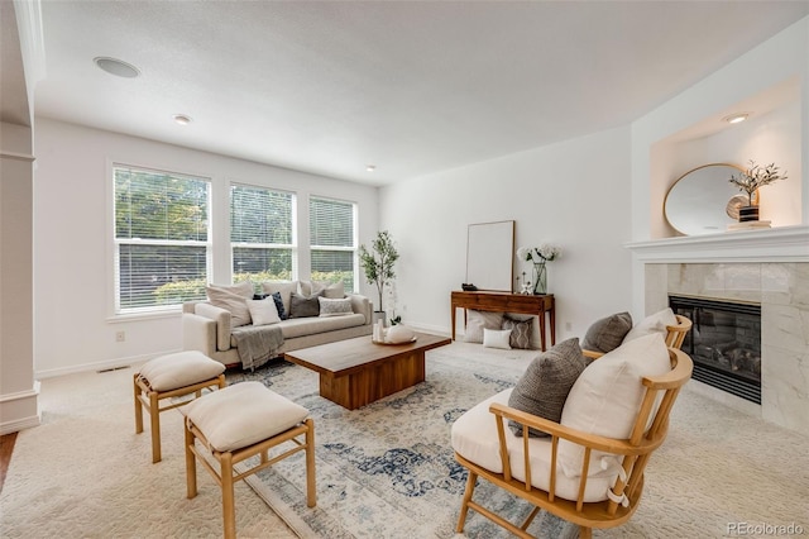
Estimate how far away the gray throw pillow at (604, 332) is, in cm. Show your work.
Endpoints: (582, 344), (632, 324)
Physical size ≈ 31.4 cm
Apparent size = √((632 − 582)² + (344 − 324)²) = 54 px
Focal length ≈ 340 px
Distance from the camera = focal length × physical size ÷ apparent size = 340 × 31.4 ÷ 54 = 197.7 cm
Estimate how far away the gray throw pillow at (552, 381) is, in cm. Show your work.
Endpoints: (567, 338), (522, 436)
Physical size ≈ 39.6 cm
Apparent size = √((567 − 522)² + (436 − 338)²) = 108 px
Distance from the camera = focal length × physical size ÷ apparent size = 340 × 39.6 ÷ 108 = 124.7 cm
